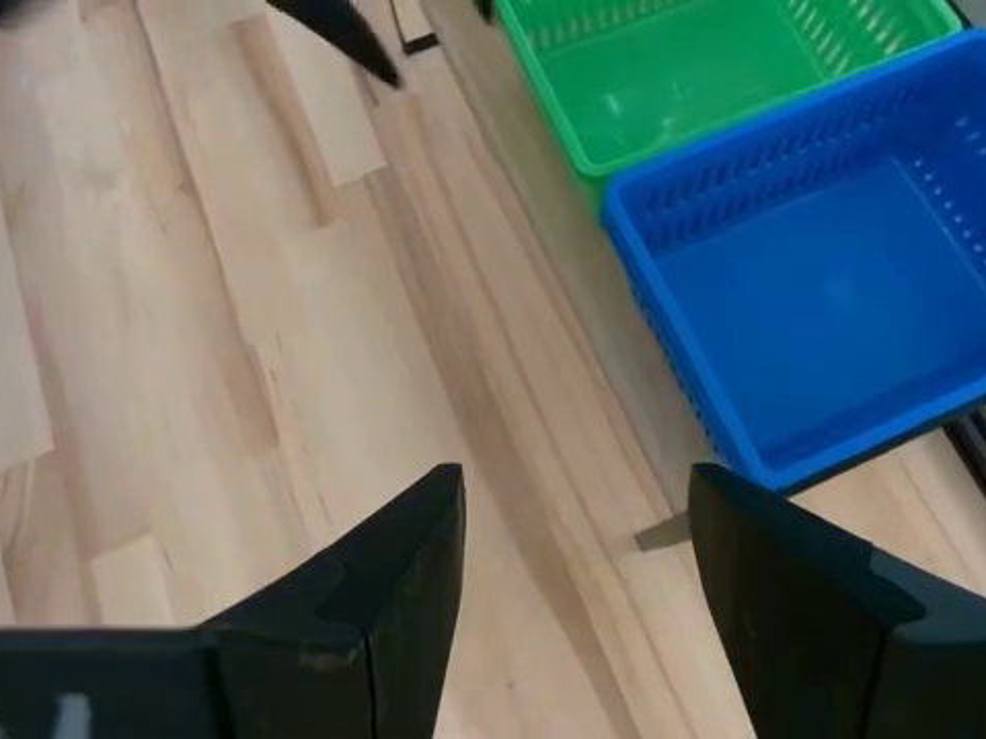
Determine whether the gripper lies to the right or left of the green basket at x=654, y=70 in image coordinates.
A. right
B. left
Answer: B. left
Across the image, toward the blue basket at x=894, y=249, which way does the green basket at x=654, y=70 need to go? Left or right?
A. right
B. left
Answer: A. right
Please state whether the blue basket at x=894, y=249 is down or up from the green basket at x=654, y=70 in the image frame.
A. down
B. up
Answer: A. down
